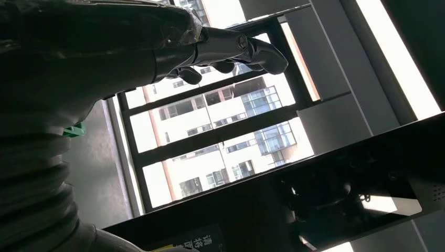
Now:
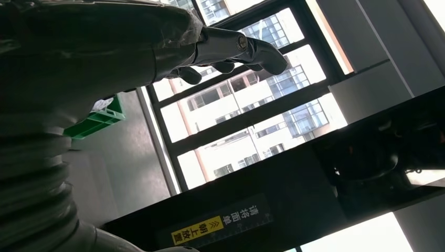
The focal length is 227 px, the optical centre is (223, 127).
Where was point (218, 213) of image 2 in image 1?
[171, 242]
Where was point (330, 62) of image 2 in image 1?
[300, 87]
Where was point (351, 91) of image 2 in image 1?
[317, 117]
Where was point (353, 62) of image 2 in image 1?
[320, 90]
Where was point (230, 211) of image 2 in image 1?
[184, 240]
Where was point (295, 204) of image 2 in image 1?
[248, 235]
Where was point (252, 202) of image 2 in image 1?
[206, 232]
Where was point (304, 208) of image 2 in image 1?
[256, 239]
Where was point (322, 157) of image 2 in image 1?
[278, 191]
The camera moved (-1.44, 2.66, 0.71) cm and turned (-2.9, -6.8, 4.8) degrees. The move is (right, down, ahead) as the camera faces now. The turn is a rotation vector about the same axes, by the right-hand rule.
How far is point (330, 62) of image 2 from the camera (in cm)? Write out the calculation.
In image 1: (300, 87)
Lens distortion: small
With the camera's turn undone = (300, 87) rotated by (2.9, 6.8, -4.8) degrees = (328, 65)
Disparity in y = 65 - 62 = 3 px, too small to triangulate
Depth by eye: about 177.9 cm
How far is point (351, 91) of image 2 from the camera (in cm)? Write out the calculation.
In image 1: (317, 117)
Lens distortion: small
With the camera's turn undone = (317, 117) rotated by (2.9, 6.8, -4.8) degrees = (349, 95)
Disparity in y = 95 - 91 = 4 px, too small to triangulate
Depth by eye: about 163.9 cm
